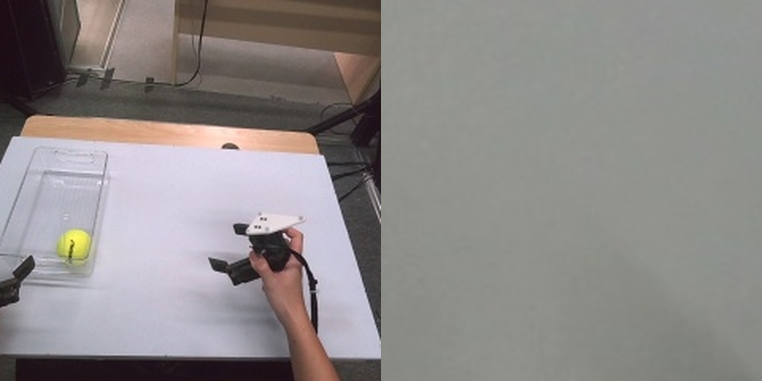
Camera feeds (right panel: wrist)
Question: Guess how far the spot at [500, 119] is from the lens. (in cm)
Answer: 22.4

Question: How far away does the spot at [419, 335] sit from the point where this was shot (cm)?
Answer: 17.8

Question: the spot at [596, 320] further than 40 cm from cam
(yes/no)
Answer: No

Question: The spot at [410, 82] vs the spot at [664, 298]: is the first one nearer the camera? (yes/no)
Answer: No

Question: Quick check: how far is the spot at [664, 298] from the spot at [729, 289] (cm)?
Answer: 1.7

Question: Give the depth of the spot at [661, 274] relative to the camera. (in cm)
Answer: 17.7

